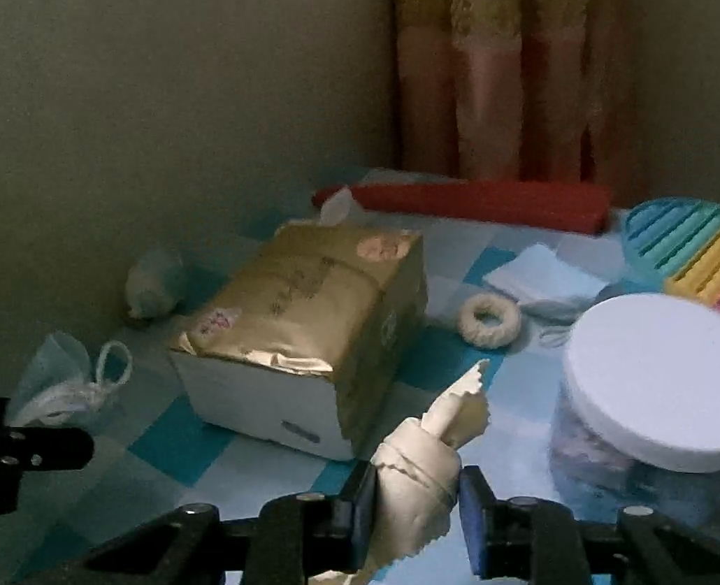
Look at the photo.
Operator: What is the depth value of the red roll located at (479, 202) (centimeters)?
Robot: 44.3 centimeters or so.
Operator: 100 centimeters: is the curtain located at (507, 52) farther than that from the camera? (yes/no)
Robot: no
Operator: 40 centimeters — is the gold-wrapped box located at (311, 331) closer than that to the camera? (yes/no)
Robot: yes
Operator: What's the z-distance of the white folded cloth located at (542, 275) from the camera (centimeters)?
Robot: About 31.6 centimeters.
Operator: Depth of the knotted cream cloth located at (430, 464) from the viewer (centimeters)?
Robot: 14.0 centimeters or so.
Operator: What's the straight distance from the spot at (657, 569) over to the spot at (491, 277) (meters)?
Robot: Looks like 0.287 meters.
